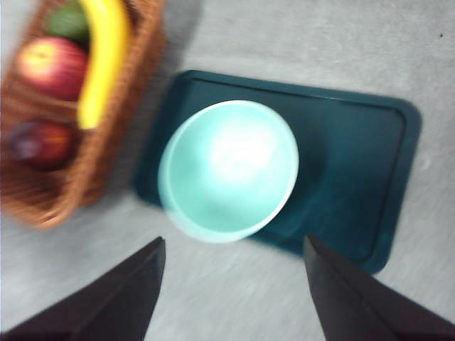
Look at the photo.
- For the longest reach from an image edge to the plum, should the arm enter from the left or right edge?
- right
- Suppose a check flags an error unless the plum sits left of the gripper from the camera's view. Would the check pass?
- yes
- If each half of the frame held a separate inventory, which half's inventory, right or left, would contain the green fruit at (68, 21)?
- left
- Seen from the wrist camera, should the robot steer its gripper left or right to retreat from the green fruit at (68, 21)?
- right
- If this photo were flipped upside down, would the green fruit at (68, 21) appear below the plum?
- yes
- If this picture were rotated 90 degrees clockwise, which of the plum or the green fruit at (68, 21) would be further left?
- the plum
